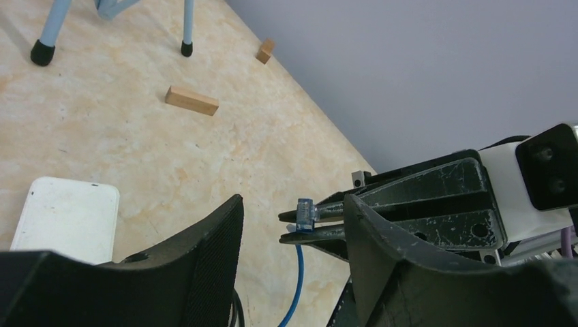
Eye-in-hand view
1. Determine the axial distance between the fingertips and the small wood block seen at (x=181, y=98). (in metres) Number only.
0.269
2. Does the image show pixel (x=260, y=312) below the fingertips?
yes
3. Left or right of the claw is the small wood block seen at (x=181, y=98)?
left
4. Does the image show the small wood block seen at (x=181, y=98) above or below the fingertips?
above
